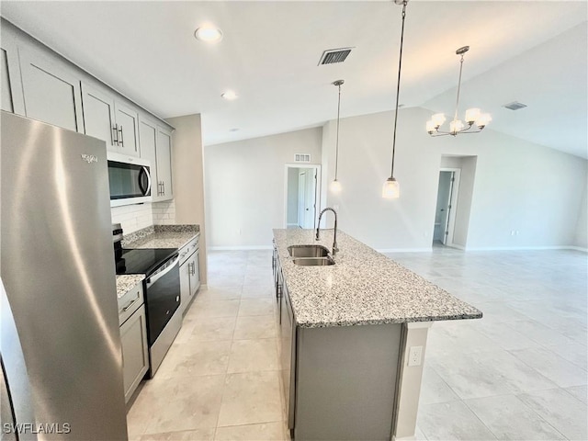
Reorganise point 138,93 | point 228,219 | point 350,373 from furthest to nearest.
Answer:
point 228,219 → point 138,93 → point 350,373

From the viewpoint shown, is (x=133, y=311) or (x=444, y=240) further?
(x=444, y=240)

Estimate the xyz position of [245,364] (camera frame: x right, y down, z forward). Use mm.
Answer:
(-426, 1270, 2199)

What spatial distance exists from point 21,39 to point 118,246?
1593mm

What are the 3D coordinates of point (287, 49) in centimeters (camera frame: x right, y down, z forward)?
(-5, -132, 192)

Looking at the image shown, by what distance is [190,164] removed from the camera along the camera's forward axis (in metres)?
3.47

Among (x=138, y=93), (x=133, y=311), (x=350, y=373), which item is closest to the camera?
(x=350, y=373)

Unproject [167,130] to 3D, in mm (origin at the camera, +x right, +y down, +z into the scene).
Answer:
(-1643, -1165, 3238)

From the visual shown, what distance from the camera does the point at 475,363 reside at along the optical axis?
2.30 meters

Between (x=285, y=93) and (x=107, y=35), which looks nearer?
(x=107, y=35)

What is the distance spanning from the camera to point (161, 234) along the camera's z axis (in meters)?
3.37

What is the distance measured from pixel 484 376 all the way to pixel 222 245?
17.3 feet

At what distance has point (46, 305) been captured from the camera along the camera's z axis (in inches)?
31.2

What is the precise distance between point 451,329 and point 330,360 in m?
2.26

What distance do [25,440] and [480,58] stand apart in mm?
4768

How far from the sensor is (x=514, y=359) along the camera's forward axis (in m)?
2.35

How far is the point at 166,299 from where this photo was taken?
2.27m

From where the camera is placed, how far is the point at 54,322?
82 centimetres

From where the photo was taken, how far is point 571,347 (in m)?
2.54

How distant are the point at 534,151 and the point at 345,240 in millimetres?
6709

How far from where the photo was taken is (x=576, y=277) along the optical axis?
4711mm

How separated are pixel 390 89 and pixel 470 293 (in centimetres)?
340

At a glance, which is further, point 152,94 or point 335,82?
point 335,82
